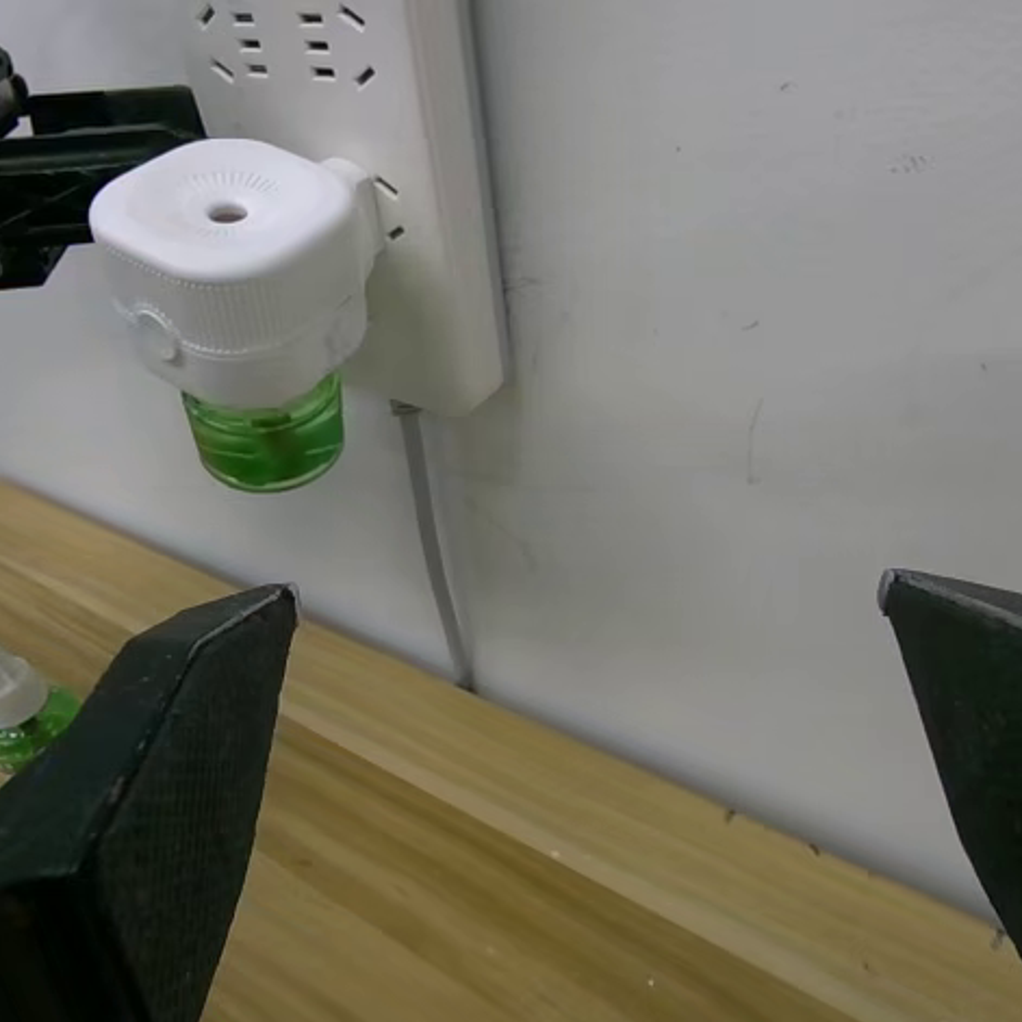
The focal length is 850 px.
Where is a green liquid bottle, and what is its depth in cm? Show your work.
Location: (257, 450)
Opposite edges: (197, 449), (343, 427)
Span in pixels = √((343 − 197)² + (449 − 427)²) = 148 px
Real span ≈ 4.1 cm
Distance = focal length × real span / span in pixels = 850 × 4.1 / 148 = 23.5 cm
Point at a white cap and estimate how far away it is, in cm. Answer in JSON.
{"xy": [7, 688], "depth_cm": 36.2}
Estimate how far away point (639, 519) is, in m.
0.309
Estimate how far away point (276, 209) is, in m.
0.191
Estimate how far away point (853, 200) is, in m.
0.206
